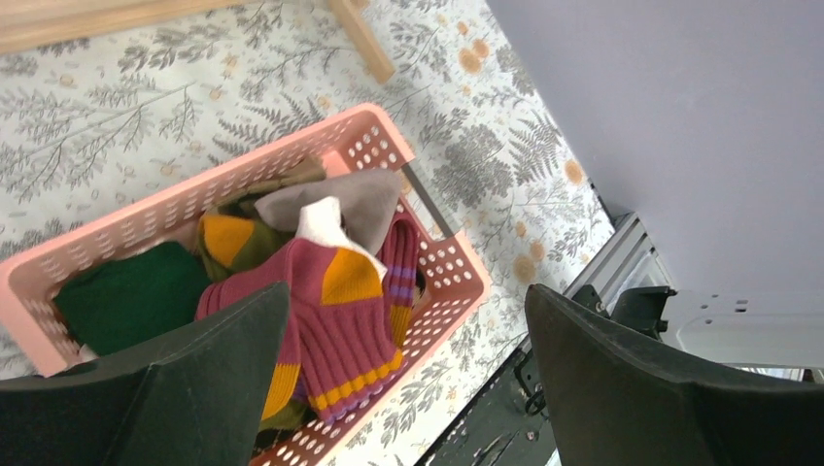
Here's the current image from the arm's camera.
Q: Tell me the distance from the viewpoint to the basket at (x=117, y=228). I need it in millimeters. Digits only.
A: 260
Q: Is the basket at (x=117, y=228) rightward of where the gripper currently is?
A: no
